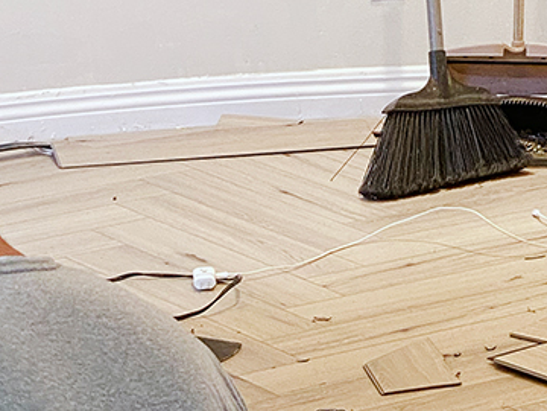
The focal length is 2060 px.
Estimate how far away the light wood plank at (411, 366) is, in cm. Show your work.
Opposite edges: (366, 374), (449, 362)
Actual size ≈ 14.0 cm
Size in pixels = √((449 - 366)² + (374 - 362)²) = 84 px
Depth = focal length × actual size / size in pixels = 2060 × 14.0 / 84 = 343.3 cm
